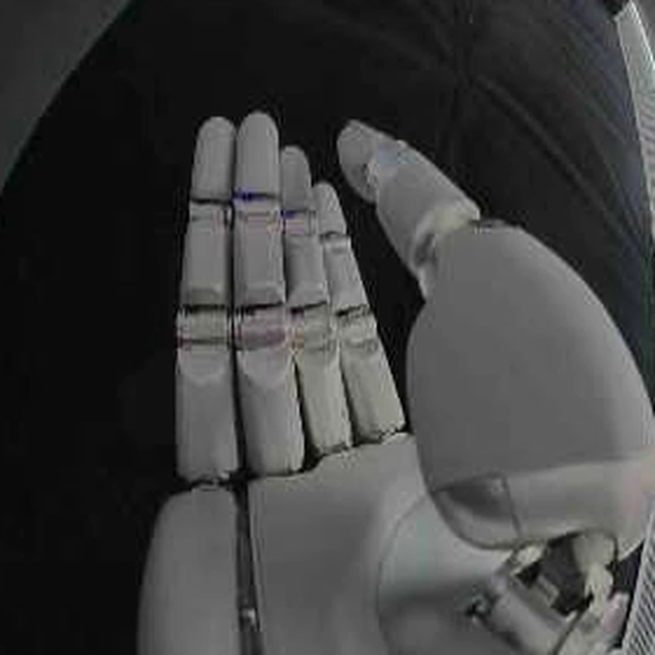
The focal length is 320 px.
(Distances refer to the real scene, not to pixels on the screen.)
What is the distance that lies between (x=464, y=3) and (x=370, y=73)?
1.771 ft

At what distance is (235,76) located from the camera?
63.1 centimetres

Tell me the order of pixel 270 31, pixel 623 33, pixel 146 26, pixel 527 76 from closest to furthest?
pixel 146 26
pixel 270 31
pixel 527 76
pixel 623 33

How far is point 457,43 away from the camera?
78.6cm

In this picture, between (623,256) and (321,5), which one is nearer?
(321,5)

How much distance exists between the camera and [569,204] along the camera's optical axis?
2.906ft

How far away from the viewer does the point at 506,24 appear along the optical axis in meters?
0.848

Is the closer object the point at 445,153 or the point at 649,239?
the point at 445,153

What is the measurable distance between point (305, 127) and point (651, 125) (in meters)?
2.135

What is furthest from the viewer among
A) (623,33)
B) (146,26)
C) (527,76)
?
(623,33)

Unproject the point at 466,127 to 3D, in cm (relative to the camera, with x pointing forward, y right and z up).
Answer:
(77.9, 39.5, 46.8)

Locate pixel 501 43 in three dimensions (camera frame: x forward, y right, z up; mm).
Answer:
(837, 611, 840)

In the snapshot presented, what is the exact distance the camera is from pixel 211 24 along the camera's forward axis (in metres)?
0.615

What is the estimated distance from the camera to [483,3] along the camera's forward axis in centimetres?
82.4

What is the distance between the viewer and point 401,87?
73.2 centimetres

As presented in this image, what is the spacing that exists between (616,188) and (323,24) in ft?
4.650

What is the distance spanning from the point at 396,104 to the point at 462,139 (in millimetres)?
217

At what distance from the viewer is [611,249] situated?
0.949 metres

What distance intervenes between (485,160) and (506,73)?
361 mm

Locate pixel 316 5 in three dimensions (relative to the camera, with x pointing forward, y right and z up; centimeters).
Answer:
(67.9, -6.9, 68.4)

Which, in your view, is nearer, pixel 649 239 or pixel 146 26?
pixel 146 26

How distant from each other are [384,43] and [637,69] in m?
2.071

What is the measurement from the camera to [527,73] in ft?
2.825
